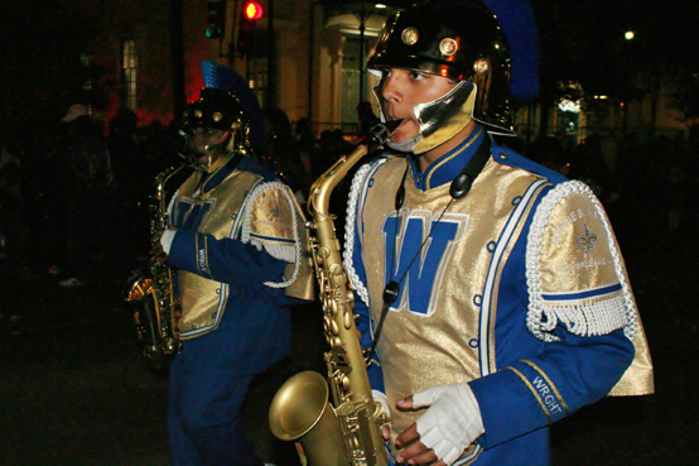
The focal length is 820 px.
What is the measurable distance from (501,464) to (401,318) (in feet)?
1.58

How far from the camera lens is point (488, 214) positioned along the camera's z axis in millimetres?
2250

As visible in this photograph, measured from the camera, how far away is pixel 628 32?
1877 cm

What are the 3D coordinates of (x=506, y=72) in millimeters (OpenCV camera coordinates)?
(470, -480, 2475)

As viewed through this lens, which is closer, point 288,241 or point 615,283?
point 615,283

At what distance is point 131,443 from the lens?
5486 mm

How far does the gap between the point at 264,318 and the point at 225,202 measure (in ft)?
1.98

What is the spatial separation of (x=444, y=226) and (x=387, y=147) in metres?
0.38

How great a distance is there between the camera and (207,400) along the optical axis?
3.81m

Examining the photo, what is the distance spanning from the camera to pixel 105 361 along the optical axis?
23.9ft

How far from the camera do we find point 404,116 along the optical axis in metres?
2.39

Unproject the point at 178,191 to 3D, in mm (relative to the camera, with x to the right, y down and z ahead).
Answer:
(-905, -220, 4293)

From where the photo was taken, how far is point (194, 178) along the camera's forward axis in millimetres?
4235

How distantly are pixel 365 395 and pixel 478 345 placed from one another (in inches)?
14.1

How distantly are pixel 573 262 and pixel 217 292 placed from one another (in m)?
2.16

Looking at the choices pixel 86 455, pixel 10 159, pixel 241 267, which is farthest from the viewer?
pixel 10 159

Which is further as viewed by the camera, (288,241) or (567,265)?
(288,241)

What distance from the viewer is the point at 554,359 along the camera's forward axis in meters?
2.14

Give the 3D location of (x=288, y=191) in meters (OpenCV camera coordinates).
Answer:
(-0.30, -0.21, 4.02)

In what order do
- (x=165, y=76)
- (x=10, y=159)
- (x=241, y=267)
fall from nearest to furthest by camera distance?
1. (x=241, y=267)
2. (x=10, y=159)
3. (x=165, y=76)

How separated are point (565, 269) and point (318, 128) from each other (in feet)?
72.4

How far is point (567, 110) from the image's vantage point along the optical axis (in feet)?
112

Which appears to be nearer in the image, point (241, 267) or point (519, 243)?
point (519, 243)
